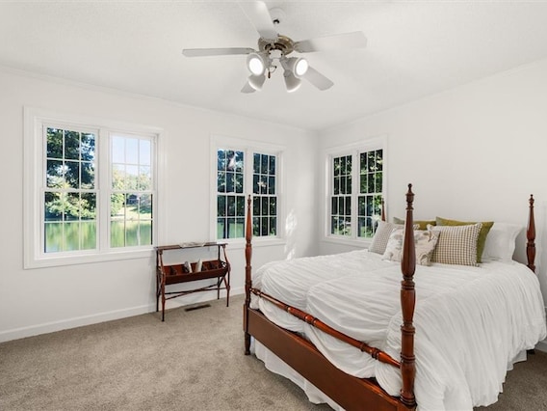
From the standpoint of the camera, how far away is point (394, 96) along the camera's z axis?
3.59 meters

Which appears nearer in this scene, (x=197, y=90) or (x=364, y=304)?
(x=364, y=304)

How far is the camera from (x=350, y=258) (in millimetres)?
3052

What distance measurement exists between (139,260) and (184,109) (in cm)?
204

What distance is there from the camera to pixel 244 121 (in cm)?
454

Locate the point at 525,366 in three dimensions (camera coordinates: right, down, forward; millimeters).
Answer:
(2094, 1332, 2391)

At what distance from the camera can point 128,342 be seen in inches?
118

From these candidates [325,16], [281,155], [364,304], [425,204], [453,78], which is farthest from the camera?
[281,155]

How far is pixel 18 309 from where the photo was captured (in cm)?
315

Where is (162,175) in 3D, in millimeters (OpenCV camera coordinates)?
(-1423, -390, 3920)

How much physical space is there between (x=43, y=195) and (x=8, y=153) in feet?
1.67

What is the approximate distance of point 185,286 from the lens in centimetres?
406

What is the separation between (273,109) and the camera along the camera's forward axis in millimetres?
4161

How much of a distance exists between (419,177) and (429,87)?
1.05m

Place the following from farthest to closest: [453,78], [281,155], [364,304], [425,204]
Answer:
[281,155] → [425,204] → [453,78] → [364,304]

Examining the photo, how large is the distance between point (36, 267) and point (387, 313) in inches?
137

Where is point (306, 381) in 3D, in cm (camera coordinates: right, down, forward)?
(23, 119, 201)

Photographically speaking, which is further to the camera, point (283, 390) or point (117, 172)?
point (117, 172)

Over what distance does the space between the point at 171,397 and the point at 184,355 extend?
1.92ft

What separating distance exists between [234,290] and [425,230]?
2.76 meters

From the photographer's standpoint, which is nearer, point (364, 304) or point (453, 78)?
point (364, 304)

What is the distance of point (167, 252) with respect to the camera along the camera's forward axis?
155 inches

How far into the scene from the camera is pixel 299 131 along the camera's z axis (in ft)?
16.7
